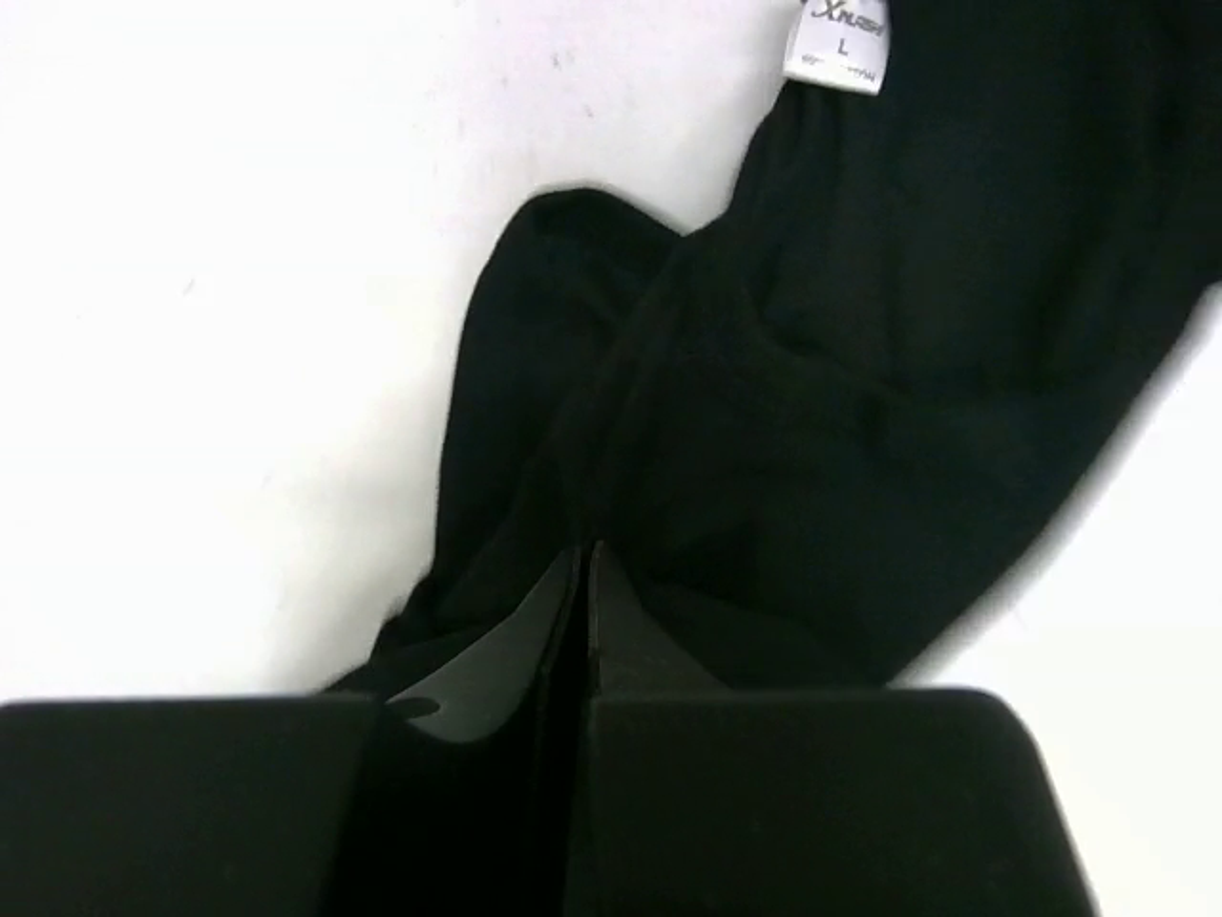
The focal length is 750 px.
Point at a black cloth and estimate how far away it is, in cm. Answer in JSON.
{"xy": [821, 405], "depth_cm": 17.6}
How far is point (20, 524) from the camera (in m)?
0.244
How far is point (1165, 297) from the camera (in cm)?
16.3
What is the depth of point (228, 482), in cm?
22.5
